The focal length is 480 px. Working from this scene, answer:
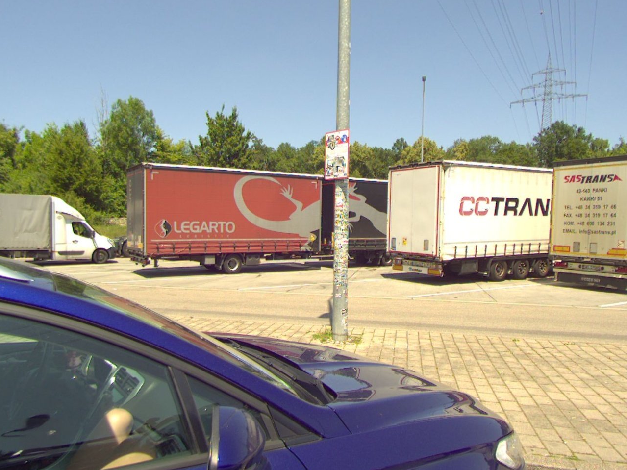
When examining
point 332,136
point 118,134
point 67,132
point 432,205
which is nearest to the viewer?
point 332,136

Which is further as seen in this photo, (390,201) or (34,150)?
(34,150)

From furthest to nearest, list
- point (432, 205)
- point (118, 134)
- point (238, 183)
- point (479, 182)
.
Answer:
1. point (118, 134)
2. point (238, 183)
3. point (479, 182)
4. point (432, 205)

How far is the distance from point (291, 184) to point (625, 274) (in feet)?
44.6

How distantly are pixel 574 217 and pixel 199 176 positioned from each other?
13.0m

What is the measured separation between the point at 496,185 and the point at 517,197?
50.0 inches

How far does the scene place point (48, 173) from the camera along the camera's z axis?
36853mm

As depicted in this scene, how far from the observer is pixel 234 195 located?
18945 mm

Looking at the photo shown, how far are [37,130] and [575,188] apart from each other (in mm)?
44343

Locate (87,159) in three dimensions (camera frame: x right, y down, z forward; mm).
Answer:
(-17435, -5648, 36176)

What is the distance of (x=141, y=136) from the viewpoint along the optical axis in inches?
1589

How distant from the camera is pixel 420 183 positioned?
661 inches

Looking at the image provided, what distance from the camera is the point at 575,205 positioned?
16.3m

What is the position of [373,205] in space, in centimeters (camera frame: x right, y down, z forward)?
(278, -132, 2311)

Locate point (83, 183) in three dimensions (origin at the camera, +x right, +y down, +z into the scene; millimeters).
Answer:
(-17510, -3773, 35572)

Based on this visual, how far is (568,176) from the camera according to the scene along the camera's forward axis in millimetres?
16479

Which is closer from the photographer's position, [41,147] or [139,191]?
[139,191]

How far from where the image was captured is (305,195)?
2085 cm

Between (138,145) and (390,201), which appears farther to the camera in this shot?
(138,145)

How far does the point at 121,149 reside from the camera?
39553 mm

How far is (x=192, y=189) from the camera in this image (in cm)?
1792

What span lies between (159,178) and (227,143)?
26.7 meters

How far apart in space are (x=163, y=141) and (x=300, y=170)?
2496cm
